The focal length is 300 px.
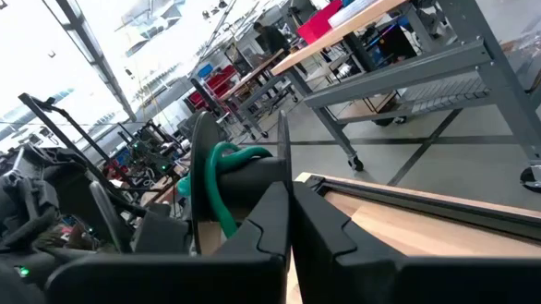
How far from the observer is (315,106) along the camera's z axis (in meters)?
2.04

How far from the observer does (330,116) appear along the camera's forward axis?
6.845ft

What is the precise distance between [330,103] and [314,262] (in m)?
1.89

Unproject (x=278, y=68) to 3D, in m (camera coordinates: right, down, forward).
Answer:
(0.049, -0.535, 1.903)

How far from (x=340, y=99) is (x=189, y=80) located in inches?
153.73

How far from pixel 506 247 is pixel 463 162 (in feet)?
4.95

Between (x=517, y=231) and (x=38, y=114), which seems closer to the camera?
(x=517, y=231)

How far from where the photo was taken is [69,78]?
4.02m

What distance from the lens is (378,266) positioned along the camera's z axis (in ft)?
0.14

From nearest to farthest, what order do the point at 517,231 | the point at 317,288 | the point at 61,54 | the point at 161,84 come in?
the point at 317,288, the point at 517,231, the point at 61,54, the point at 161,84

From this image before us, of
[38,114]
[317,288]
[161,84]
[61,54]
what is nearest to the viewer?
[317,288]

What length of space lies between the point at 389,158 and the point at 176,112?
3926 millimetres

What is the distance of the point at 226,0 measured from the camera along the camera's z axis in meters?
5.04

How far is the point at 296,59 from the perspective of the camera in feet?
5.60

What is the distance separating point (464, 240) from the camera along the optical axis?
375 mm

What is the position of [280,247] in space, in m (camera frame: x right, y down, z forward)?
(0.002, 0.019, 0.062)

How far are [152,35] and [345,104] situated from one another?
393.6 centimetres

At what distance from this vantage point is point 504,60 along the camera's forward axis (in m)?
1.02

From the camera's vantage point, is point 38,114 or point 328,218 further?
point 38,114

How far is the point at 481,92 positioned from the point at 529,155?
304 millimetres

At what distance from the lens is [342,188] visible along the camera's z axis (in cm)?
63.0

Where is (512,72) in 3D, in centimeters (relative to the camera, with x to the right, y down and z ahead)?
(83.8, -27.5, 104.3)

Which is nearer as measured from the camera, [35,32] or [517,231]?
[517,231]
